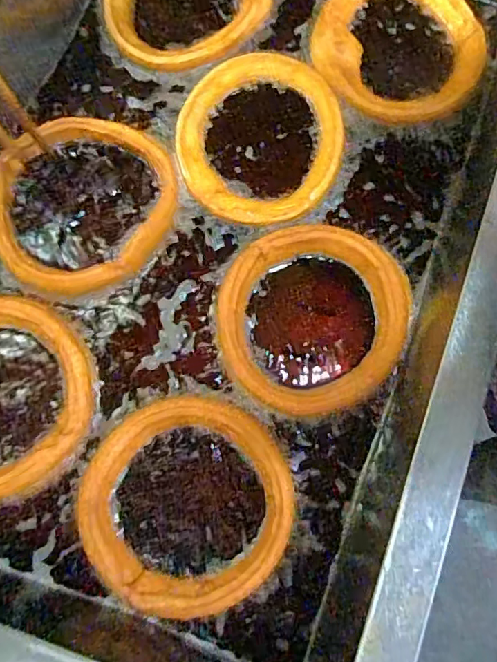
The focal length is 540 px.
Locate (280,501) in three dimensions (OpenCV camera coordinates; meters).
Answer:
(0.031, 0.157, 0.509)

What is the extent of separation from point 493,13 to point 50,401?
0.649 metres

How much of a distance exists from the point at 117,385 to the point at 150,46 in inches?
15.10

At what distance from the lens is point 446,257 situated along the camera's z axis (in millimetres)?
544

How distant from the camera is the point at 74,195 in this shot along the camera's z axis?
581mm

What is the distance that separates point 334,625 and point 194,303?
32.3 centimetres

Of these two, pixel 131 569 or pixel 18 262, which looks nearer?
pixel 131 569

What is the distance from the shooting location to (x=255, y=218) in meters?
0.555

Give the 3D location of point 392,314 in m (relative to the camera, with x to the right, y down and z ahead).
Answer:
(0.145, -0.018, 0.533)

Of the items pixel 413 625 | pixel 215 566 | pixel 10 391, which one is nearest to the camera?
pixel 413 625

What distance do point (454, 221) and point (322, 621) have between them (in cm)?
41.0

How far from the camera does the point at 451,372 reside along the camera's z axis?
43.6 centimetres

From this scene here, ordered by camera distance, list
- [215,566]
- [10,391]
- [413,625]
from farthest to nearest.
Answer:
[10,391], [215,566], [413,625]

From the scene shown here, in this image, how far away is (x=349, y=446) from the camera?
0.522 m

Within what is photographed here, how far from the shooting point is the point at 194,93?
1.899 ft

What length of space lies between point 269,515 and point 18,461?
0.240 meters

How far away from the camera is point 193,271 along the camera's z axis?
1.832 ft

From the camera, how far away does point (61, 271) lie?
559 millimetres

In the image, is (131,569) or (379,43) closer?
(131,569)

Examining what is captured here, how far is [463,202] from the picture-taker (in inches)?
22.07

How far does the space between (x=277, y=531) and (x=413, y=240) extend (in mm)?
316

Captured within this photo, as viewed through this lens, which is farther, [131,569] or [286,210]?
[286,210]

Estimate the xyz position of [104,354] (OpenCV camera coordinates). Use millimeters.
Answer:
(-141, 22, 549)
